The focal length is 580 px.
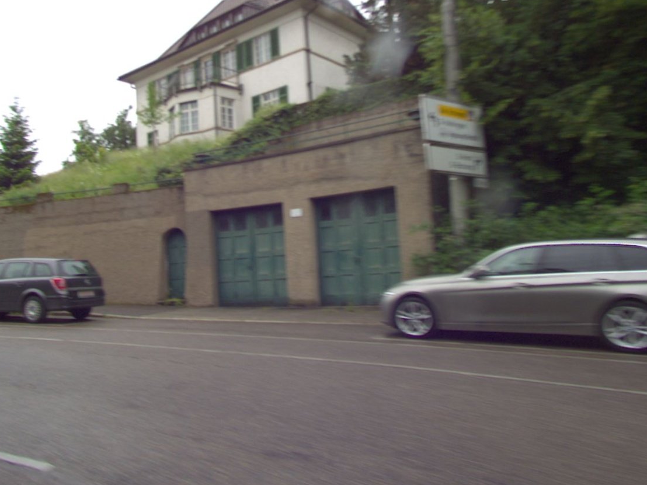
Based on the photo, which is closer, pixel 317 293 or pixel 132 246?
pixel 317 293

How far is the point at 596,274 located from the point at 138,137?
32575 millimetres

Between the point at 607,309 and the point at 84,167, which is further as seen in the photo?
the point at 84,167

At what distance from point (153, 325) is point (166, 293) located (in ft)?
18.7

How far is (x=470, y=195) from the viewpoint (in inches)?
534

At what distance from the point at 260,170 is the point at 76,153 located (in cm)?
1742

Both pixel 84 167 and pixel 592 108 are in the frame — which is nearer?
pixel 592 108

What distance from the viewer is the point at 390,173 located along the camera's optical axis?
14.3 m

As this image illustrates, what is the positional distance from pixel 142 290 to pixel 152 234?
5.51ft

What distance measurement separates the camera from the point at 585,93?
13579 mm

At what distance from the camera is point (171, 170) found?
18.5 metres

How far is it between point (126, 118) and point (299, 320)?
34110 mm

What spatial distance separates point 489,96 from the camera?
46.2 ft

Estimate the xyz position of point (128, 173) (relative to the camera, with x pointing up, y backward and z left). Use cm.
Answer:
(274, -2293, 800)

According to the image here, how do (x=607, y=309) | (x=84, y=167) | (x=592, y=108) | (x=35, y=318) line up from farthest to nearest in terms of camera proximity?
1. (x=84, y=167)
2. (x=592, y=108)
3. (x=35, y=318)
4. (x=607, y=309)

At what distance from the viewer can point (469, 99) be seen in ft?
44.3

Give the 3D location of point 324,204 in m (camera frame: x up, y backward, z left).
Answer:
(0.97, -15.38, 0.00)

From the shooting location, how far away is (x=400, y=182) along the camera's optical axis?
14.1m

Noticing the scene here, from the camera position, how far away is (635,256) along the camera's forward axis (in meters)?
8.02

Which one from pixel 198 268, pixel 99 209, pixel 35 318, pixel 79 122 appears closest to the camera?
pixel 35 318

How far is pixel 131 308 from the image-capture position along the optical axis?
15.9 meters

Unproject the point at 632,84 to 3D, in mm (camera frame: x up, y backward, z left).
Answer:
(3478, -14123, -6850)

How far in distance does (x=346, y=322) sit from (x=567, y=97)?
23.4ft
